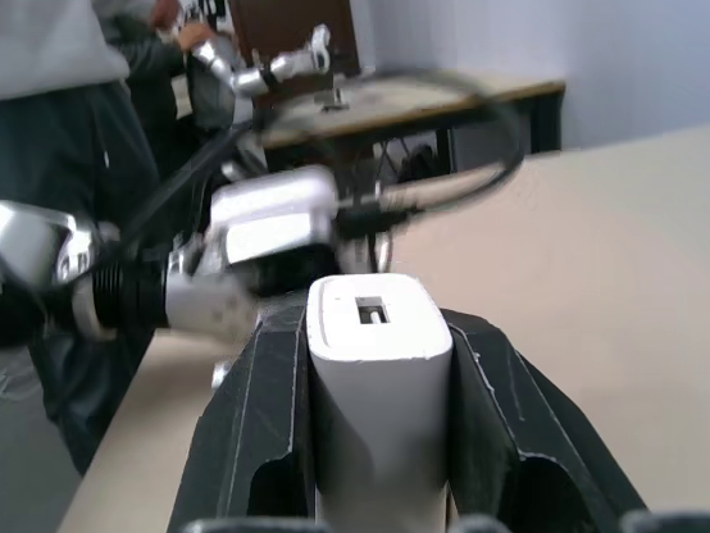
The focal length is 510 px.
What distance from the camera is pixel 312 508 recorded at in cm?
6.5

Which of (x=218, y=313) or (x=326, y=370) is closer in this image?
(x=326, y=370)

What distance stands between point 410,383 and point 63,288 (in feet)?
0.890

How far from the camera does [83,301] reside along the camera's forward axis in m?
0.286

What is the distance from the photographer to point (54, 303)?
282 mm

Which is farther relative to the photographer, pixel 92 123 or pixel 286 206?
pixel 92 123

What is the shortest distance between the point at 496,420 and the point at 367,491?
27 millimetres

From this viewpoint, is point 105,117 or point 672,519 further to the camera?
point 105,117

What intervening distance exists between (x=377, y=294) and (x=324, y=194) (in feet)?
0.275

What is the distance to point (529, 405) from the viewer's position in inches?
2.55

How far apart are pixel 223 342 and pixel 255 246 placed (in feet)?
0.548

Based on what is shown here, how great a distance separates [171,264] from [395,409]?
0.807ft

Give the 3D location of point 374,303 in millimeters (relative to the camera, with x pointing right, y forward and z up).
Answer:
(3, 86, -6)

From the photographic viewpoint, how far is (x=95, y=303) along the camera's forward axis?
0.289 metres

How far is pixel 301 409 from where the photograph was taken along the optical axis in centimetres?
6.3

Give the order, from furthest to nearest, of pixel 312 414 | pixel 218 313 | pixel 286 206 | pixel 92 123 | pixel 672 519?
1. pixel 92 123
2. pixel 218 313
3. pixel 286 206
4. pixel 312 414
5. pixel 672 519

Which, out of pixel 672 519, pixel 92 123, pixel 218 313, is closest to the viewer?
pixel 672 519

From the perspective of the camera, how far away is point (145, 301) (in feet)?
0.955

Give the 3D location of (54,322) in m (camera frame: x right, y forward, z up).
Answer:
(-0.179, 0.290, -0.033)

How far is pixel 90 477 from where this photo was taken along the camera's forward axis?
0.265 meters

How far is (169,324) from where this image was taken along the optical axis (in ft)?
0.979

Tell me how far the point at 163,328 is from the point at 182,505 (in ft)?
0.870

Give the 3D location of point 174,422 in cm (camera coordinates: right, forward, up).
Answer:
(-11.0, 30.1, -9.5)
